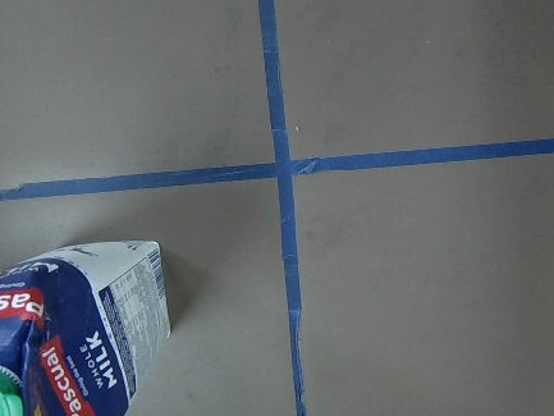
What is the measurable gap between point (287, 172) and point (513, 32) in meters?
0.18

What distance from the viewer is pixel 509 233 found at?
41.1cm

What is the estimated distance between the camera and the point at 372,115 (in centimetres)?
39.9

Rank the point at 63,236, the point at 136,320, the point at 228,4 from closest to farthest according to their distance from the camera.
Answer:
the point at 136,320
the point at 228,4
the point at 63,236

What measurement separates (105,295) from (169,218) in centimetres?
9.8

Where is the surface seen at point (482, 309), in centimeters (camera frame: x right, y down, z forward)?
(15.1, 7.4, 42.0)

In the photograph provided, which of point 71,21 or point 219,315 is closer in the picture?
point 71,21

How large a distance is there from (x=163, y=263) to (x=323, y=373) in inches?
5.56

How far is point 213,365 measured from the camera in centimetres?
43.3

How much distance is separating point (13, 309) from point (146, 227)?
163mm

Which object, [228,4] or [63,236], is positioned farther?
[63,236]

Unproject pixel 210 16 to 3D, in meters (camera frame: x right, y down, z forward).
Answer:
(-0.042, -0.122, 0.391)

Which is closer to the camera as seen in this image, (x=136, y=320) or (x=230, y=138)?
(x=136, y=320)

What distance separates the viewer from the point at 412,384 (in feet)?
1.42

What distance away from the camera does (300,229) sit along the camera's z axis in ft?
1.36

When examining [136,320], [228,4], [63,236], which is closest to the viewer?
[136,320]

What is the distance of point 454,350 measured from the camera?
427 mm

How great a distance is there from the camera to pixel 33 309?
257mm

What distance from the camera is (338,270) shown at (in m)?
0.42

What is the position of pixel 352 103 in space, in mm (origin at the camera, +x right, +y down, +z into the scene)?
(51, -70, 398)

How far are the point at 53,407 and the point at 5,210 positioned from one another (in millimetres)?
200

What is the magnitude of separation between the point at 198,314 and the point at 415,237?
16.4 cm

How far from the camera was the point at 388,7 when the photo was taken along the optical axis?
0.39 meters
